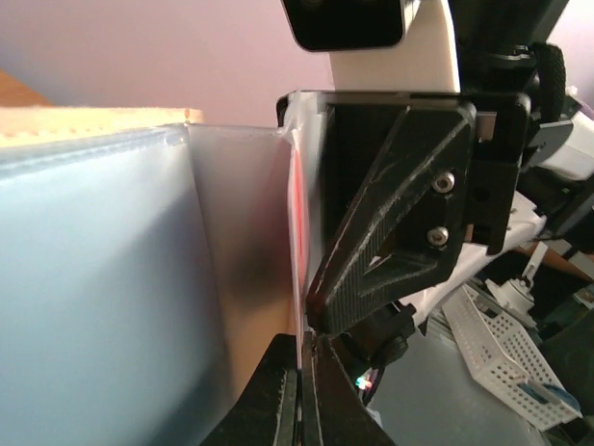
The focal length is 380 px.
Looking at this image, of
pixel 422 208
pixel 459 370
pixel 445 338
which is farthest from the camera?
pixel 445 338

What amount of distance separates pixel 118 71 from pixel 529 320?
1414 mm

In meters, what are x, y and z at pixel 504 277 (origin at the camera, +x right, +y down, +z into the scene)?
(0.762, 0.201, 1.372)

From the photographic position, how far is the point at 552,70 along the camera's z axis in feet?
0.68

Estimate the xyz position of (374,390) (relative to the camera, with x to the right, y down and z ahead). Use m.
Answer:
(0.105, 0.225, 0.505)

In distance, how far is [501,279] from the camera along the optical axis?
1.38 m

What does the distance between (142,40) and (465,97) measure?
2.039 feet

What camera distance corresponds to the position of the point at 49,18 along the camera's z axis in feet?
1.97

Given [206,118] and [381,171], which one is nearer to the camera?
[381,171]

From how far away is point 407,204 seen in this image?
10.8cm

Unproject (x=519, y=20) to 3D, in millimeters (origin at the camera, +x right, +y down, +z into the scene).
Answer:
(101, -91, 168)

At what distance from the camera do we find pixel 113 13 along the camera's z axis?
0.59 metres

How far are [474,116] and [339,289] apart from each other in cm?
7.6

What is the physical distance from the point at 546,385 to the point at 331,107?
0.82 metres

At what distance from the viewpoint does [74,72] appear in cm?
63.0

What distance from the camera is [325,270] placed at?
0.09 metres

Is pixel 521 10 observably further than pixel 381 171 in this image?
Yes

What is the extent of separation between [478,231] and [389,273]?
0.06m

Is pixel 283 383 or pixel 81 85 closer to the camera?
pixel 283 383

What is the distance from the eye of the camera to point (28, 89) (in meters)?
0.61

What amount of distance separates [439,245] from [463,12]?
0.11 m

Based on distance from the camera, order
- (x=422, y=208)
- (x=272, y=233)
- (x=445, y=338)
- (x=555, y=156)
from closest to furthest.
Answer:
1. (x=272, y=233)
2. (x=422, y=208)
3. (x=555, y=156)
4. (x=445, y=338)

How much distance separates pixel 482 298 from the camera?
3.170 ft
